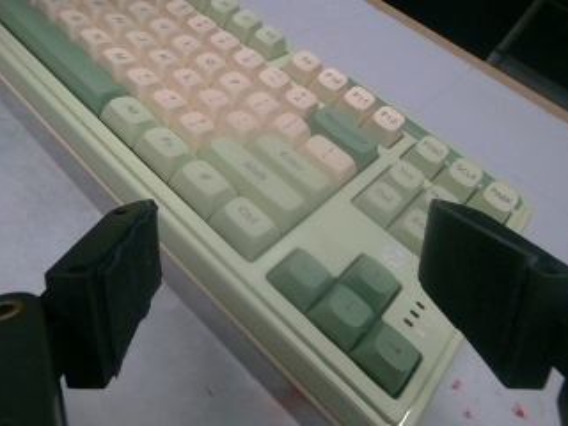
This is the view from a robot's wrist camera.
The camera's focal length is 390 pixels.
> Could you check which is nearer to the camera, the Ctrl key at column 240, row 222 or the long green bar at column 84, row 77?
Going with the Ctrl key.
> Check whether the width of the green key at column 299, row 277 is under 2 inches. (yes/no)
Yes
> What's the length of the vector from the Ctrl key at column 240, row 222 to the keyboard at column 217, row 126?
About 2.3 inches apart.
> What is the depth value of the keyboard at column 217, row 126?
It's 7.0 inches away.
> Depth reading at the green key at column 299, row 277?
5.2 inches from the camera.
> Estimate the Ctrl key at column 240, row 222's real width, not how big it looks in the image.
roughly 0.9 inches
